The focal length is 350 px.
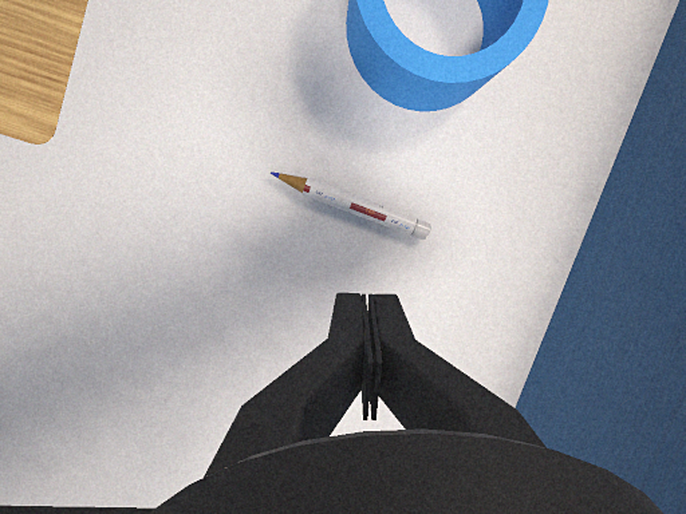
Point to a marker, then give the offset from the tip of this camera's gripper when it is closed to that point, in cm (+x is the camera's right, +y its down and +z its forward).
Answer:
(357, 205), offset (0.1, -5.4, 10.1)

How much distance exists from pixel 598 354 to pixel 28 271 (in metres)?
0.351

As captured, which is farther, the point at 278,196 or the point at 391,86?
the point at 278,196

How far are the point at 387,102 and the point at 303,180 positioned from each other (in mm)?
75

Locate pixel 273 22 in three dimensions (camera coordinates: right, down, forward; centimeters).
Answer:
(-4.3, -14.6, 21.8)

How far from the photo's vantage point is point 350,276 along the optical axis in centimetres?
23.7

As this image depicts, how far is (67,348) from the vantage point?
0.229 m

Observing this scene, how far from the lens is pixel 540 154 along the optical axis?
0.238 m

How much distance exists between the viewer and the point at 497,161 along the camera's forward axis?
23.7cm

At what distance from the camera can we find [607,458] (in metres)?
0.180

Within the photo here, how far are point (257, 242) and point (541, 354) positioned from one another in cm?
21.1

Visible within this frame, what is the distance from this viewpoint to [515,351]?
0.251 metres

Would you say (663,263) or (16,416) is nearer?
(663,263)

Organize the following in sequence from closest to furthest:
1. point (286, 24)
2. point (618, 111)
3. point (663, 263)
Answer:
point (663, 263), point (286, 24), point (618, 111)

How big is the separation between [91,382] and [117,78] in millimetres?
195

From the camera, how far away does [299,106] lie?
22.4 centimetres

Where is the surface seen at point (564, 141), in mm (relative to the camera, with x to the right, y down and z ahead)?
(150, -79, 239)

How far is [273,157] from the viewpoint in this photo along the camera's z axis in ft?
0.743
